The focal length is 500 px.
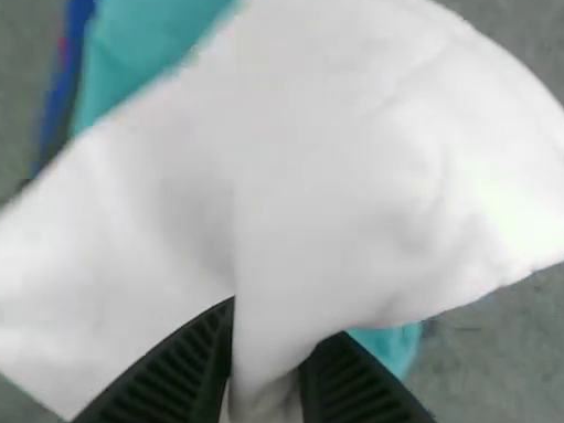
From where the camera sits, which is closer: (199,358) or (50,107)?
(199,358)

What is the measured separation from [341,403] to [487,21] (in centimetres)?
26.7

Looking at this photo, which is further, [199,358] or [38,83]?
[38,83]

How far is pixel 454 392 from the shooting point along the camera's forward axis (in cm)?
25.6

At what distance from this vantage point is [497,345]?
10.33 inches

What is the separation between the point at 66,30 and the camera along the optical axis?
260 mm

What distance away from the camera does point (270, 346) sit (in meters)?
0.121

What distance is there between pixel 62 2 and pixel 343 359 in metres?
0.243

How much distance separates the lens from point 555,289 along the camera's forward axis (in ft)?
0.880

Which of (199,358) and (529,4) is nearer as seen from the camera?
(199,358)

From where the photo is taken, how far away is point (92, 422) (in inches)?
3.35

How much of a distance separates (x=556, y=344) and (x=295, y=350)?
0.676ft

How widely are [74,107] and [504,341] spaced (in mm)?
254

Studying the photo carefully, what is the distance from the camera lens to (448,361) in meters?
0.260

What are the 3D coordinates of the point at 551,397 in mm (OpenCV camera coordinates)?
(144, 99, 259)

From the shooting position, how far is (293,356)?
4.78 inches

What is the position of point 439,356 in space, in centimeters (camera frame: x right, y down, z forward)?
(8.4, 7.7, 26.0)
